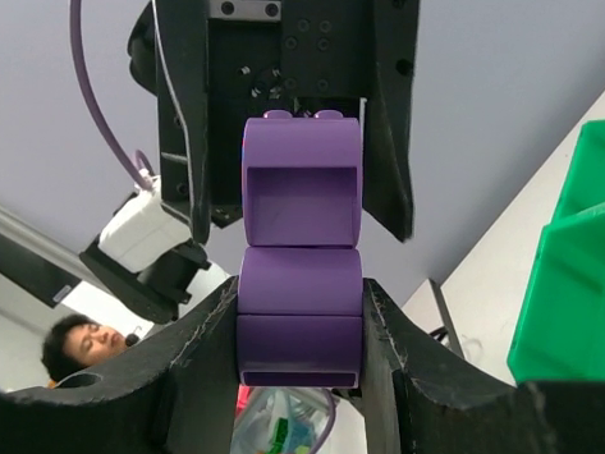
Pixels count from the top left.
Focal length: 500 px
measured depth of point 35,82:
815mm
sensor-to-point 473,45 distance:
722mm
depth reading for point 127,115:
809mm
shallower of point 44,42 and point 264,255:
point 264,255
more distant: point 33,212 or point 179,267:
point 33,212
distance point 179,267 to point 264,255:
440mm
